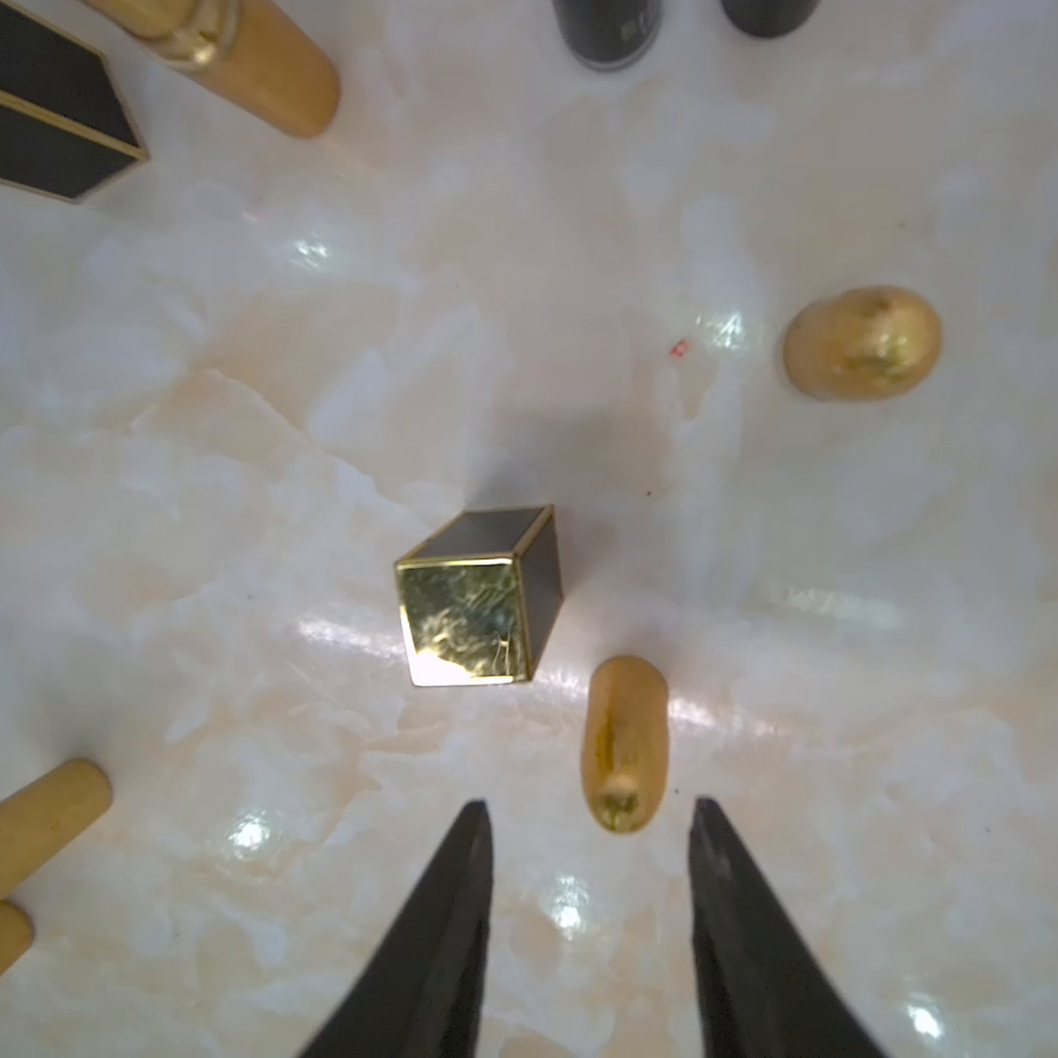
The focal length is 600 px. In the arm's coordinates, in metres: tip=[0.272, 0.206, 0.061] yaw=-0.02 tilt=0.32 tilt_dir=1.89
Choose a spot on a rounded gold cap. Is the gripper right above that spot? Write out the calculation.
Rounded gold cap: pixel (625, 744)
Spot straight below the gripper: (601, 786)
Error right in the image ~ 0.004 m
Error up in the image ~ 0.004 m
Image right, in the arm's axes = (cos(yaw), sin(yaw)) = (cos(-0.02), sin(-0.02)) = (1.000, -0.020)
Image up, in the arm's axes = (-sin(yaw), cos(yaw)) = (0.020, 1.000)
Move = error right * image right + error up * image up = 0.004 * (1.000, -0.020) + 0.004 * (0.020, 1.000) = (0.004, 0.004) m
Target = tip + move = (0.272, 0.206) + (0.004, 0.004) = (0.276, 0.210) m
Distance to move = sqrt(0.004**2 + 0.004**2) = 0.006 m
Lined up (within 0.02 m)? 0.006 < 0.02, so yes
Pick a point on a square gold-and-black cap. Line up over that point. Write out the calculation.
Square gold-and-black cap: pixel (478, 597)
Spot straight below the gripper: (601, 786)
Error right in the image ~ -0.021 m
Error up in the image ~ 0.034 m
Image right, in the arm's axes = (cos(yaw), sin(yaw)) = (cos(-0.02), sin(-0.02)) = (1.000, -0.020)
Image up, in the arm's axes = (-sin(yaw), cos(yaw)) = (0.020, 1.000)
Move = error right * image right + error up * image up = -0.021 * (1.000, -0.020) + 0.034 * (0.020, 1.000) = (-0.020, 0.034) m
Target = tip + move = (0.272, 0.206) + (-0.020, 0.034) = (0.252, 0.240) m
Distance to move = sqrt((-0.020)**2 + 0.034**2) = 0.039 m
Lined up before the move (within 0.02 m)? 0.039 >= 0.02, so no
